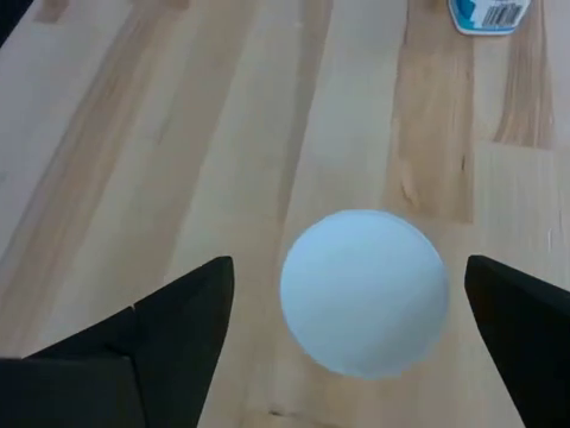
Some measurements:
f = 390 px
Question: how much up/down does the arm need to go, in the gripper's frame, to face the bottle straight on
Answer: 3.3 inches up.

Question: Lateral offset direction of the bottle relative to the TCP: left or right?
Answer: Right.

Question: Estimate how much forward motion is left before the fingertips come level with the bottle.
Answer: ~5.9 inches.

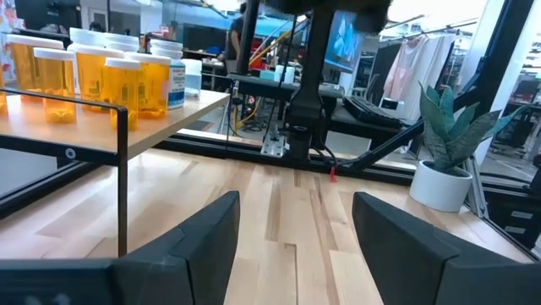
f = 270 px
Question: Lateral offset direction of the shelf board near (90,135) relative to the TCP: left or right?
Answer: Left.

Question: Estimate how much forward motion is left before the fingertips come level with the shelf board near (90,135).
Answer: ~4.8 inches.

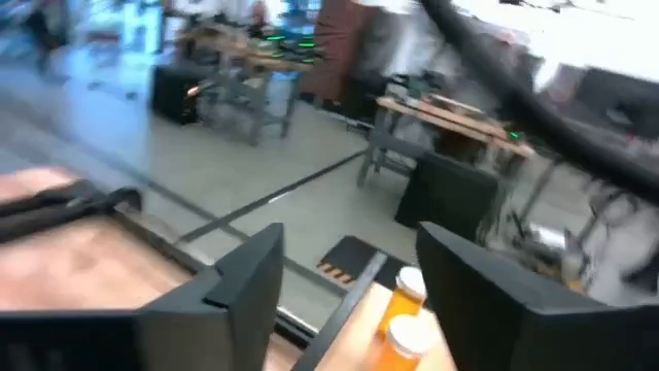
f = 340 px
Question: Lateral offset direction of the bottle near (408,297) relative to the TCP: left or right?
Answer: Right.

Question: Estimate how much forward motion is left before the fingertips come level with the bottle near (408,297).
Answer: ~4.7 inches.

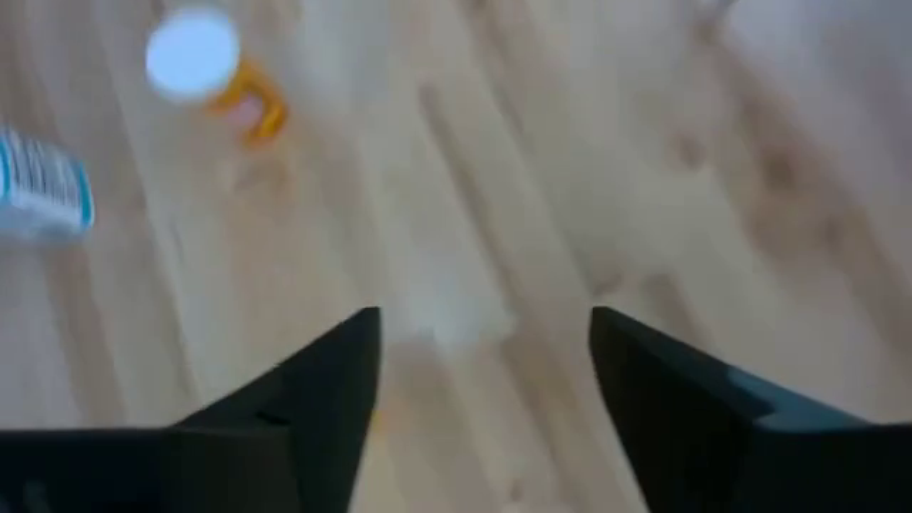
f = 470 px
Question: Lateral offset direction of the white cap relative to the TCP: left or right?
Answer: Left.

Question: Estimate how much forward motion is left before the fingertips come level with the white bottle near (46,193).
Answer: ~6.0 inches.

